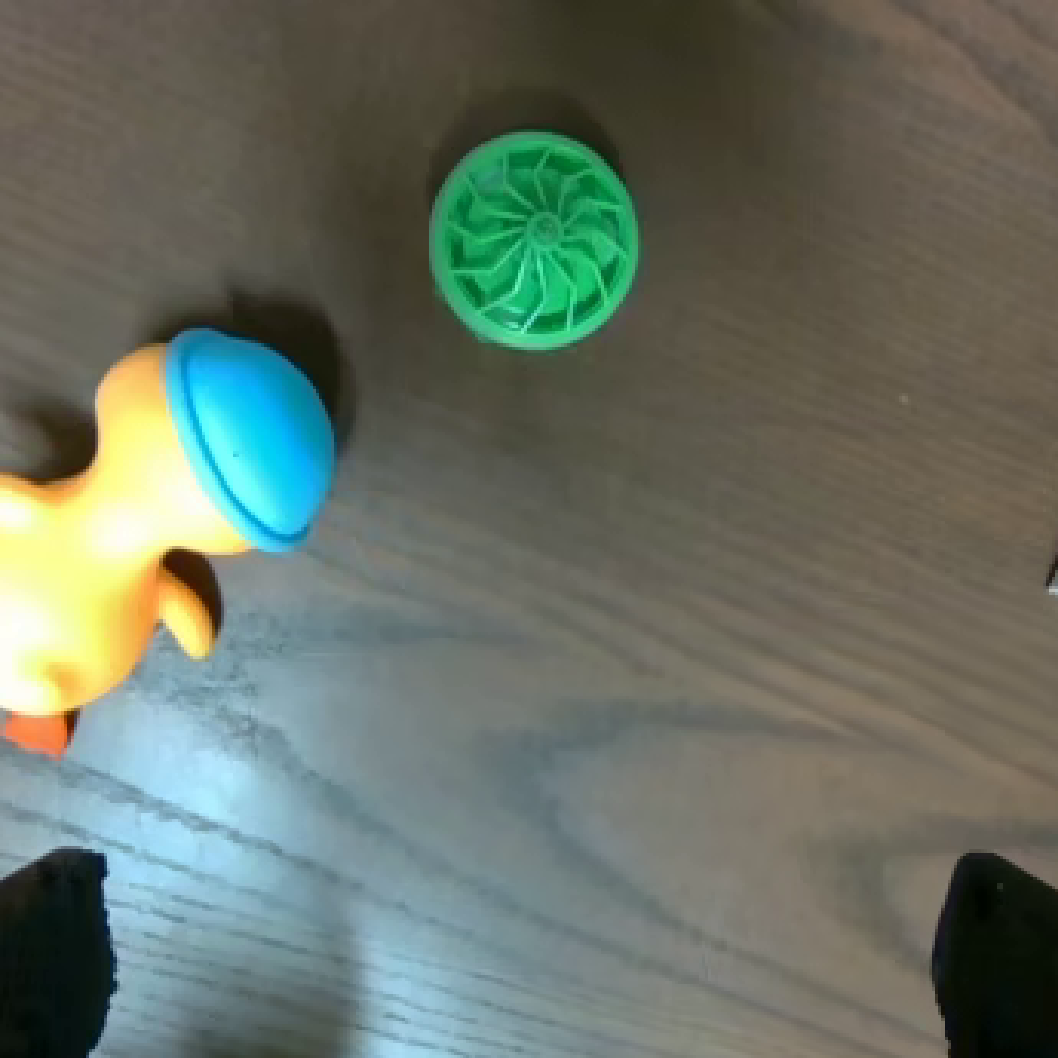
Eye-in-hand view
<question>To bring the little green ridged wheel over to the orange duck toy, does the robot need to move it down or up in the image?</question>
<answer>down</answer>
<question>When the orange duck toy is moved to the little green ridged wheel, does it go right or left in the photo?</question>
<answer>right</answer>
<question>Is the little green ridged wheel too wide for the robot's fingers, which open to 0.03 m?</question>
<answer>yes</answer>
